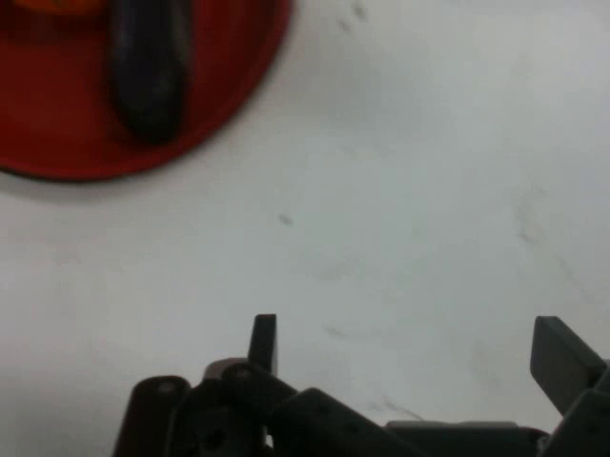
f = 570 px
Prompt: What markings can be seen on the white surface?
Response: The white surface has faint grey smudges and scuff marks.

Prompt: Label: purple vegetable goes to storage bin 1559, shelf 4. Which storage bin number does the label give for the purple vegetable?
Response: Bin 1559

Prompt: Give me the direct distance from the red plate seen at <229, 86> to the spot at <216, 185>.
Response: 0.057m

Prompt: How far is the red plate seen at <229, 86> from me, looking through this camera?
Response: 0.315m

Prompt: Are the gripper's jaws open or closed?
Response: The gripper's jaws are open, with a gap between them.

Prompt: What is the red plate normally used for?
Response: Holding or serving food

